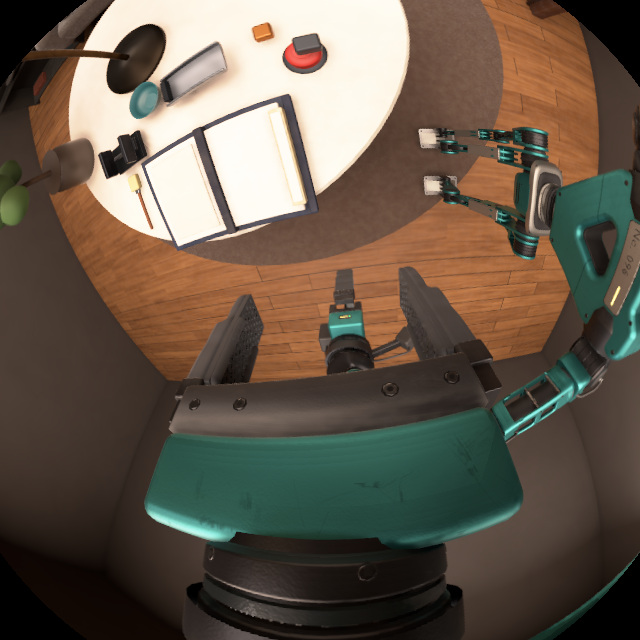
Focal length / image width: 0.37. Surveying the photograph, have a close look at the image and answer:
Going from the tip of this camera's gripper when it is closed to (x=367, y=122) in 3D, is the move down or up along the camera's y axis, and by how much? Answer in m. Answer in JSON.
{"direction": "up", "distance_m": 0.466}

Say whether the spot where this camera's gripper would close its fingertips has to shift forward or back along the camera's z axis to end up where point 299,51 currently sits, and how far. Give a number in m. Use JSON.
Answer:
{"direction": "forward", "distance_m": 0.118}

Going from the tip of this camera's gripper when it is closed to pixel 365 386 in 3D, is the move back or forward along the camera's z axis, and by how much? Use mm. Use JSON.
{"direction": "back", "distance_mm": 91}

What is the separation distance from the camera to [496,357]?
6.642 ft

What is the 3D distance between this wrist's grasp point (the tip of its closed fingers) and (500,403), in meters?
0.42

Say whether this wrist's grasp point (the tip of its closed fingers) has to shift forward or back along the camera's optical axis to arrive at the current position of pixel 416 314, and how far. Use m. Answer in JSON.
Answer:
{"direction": "back", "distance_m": 0.040}

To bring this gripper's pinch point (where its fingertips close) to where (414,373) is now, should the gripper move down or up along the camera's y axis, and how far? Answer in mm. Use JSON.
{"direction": "down", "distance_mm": 29}

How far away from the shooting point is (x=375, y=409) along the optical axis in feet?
0.18

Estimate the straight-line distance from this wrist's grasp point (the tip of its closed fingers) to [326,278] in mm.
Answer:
1493

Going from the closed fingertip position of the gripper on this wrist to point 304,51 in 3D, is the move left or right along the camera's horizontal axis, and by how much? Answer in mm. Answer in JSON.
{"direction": "left", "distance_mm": 37}

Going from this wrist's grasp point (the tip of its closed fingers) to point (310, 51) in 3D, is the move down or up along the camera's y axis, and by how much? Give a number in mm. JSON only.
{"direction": "up", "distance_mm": 566}

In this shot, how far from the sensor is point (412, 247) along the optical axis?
1.40 m

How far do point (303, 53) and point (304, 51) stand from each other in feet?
0.04

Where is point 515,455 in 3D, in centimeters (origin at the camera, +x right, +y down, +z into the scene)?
(165.6, 114.7, 130.1)

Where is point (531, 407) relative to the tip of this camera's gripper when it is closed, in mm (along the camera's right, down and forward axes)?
(386, 175, 143)

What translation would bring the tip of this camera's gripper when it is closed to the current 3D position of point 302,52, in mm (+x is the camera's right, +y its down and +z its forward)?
(-42, -561, 123)

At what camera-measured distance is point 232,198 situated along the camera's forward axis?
22.06 inches

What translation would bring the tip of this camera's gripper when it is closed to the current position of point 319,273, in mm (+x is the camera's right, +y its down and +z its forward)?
(-8, -302, 1445)

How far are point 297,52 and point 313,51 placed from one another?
3.6 cm
